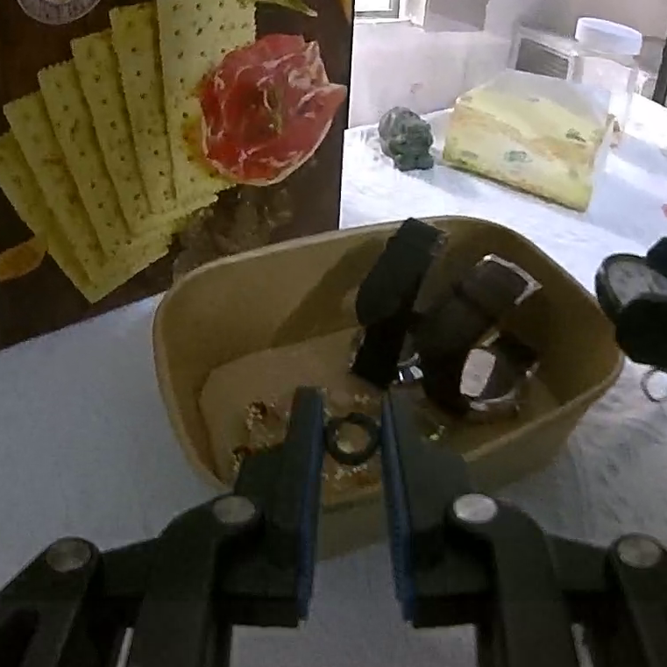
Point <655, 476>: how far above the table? 0.000 metres.
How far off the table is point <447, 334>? 0.055 metres.
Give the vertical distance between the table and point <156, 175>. 0.068 metres.
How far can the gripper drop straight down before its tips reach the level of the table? 0.077 metres.
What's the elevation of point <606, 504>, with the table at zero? 0.000 metres.
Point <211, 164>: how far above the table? 0.066 metres.
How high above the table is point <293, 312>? 0.021 metres.
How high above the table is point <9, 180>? 0.087 metres.
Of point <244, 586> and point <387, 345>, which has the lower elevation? Point <387, 345>.
